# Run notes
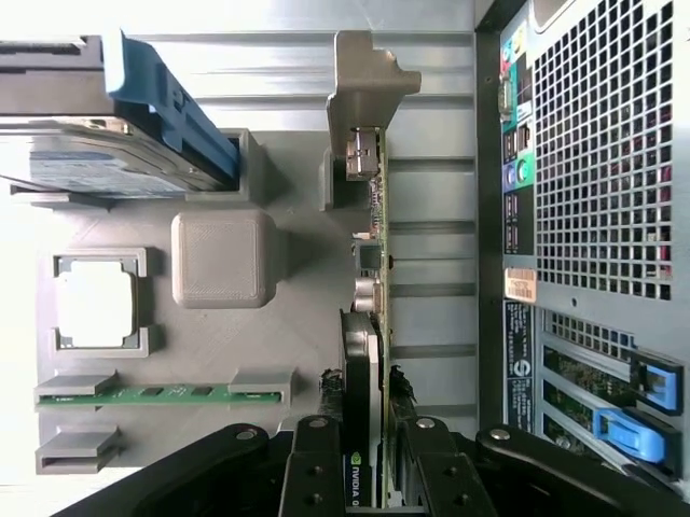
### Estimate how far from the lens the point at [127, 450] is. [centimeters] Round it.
26 cm

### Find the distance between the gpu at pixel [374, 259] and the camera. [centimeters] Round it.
15 cm

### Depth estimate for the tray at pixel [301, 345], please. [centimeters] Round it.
27 cm

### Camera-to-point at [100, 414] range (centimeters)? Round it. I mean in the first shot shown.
26 cm

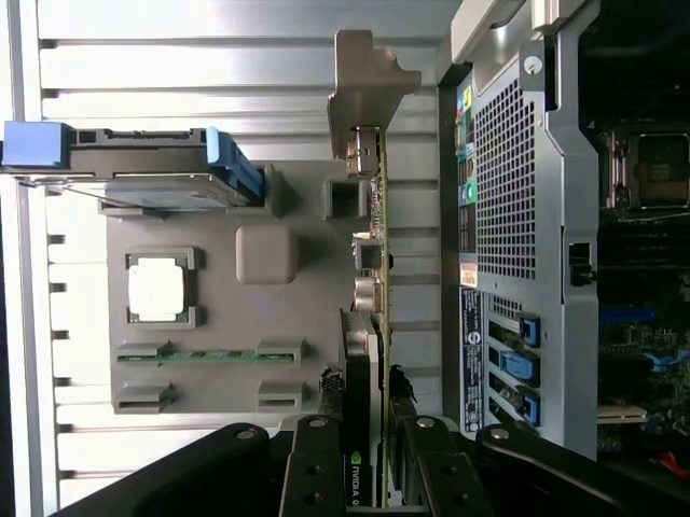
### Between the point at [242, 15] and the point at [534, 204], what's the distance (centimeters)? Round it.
28 cm

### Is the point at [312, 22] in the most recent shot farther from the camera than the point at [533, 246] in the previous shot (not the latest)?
yes

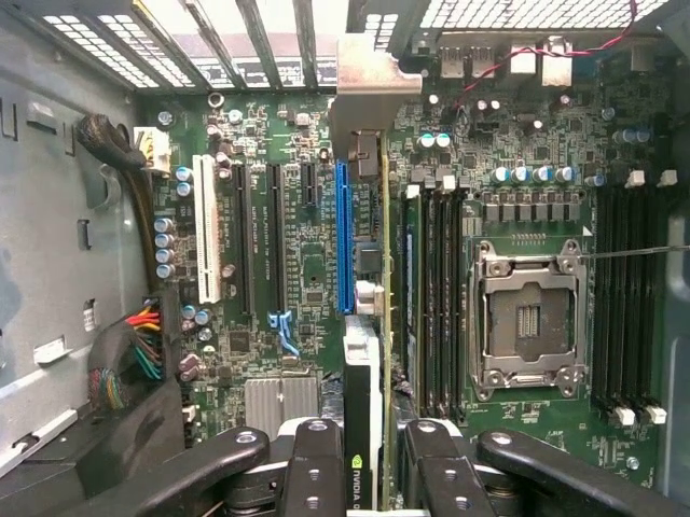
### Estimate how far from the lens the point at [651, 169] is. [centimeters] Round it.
26 cm

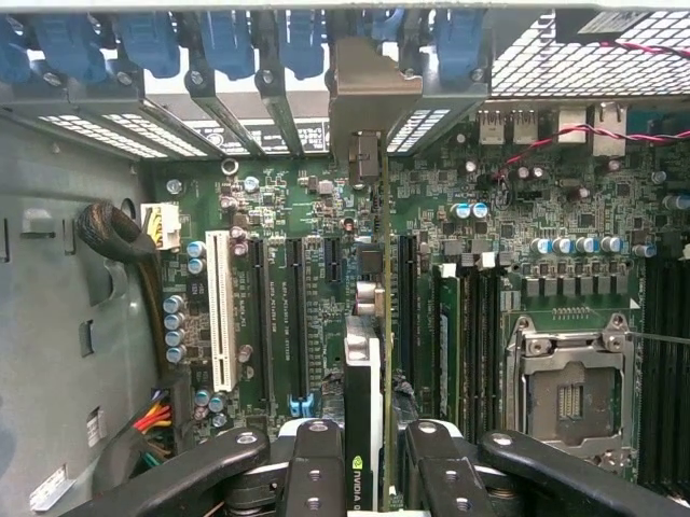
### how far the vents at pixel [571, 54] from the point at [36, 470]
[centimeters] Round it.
23 cm

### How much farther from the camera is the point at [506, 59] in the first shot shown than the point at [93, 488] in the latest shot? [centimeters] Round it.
7 cm

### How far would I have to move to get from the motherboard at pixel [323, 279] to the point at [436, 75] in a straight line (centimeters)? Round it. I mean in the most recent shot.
14 cm

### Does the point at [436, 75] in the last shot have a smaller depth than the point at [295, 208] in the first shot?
yes

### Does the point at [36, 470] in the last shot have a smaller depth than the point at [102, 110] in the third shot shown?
yes

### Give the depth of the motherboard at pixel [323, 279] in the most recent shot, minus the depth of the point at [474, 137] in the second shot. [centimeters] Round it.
-6 cm

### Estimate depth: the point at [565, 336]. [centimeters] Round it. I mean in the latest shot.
24 cm

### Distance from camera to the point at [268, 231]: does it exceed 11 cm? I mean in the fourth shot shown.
yes

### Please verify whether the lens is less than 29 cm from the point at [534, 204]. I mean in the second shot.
yes

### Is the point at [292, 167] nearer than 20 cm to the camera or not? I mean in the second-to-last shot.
no

